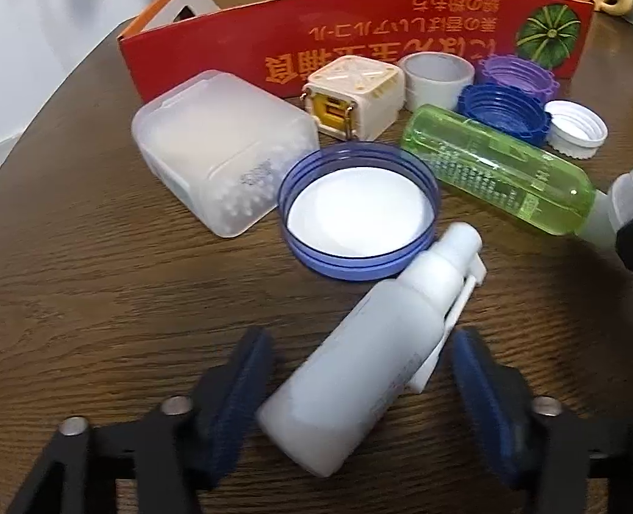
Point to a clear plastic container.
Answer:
(218,147)

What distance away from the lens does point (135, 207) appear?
189 mm

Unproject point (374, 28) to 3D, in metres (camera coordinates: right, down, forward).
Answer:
(0.031, -0.135, 0.191)

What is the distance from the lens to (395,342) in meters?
0.102

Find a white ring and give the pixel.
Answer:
[437,80]

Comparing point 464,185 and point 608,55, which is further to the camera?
point 608,55

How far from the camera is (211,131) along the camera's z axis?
151 millimetres

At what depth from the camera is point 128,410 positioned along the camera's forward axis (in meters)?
0.124

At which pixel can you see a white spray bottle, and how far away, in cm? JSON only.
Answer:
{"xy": [364, 354], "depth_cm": 10.0}

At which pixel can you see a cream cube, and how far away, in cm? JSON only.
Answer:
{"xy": [358, 98], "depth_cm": 16.7}

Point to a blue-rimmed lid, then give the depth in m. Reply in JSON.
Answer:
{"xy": [358, 214], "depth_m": 0.160}

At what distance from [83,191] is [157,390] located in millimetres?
151

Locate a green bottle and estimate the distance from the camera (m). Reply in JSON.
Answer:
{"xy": [498, 168], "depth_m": 0.136}

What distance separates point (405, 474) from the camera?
101 millimetres

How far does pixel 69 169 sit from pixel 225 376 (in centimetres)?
22.8

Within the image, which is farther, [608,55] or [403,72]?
[608,55]

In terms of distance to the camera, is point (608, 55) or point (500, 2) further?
point (608, 55)

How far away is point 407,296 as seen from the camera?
0.109 metres

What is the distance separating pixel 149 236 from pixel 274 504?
13.3cm

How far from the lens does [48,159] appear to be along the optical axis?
0.801ft

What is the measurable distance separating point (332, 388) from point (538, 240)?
0.111 m

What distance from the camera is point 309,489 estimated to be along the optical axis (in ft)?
0.336

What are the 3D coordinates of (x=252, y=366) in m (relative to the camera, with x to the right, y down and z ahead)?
(-0.018, 0.030, 0.098)
